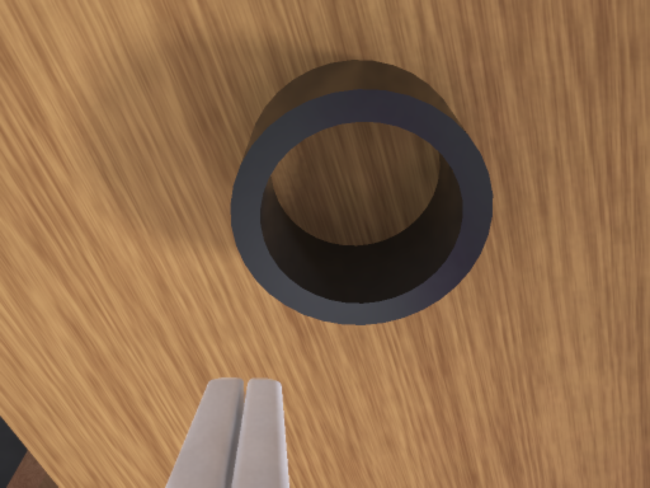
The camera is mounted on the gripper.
The left-right offset of point (493, 364) with respect to the end effector is 108 mm to the right.
For the TCP to aim directly at point (524, 76), the required in-plane correction is 98 mm to the right and 16 mm up.
Comparing distances from the fingertips to the roll of tape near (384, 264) and to point (577, 233), the shorter one belongs to the roll of tape.
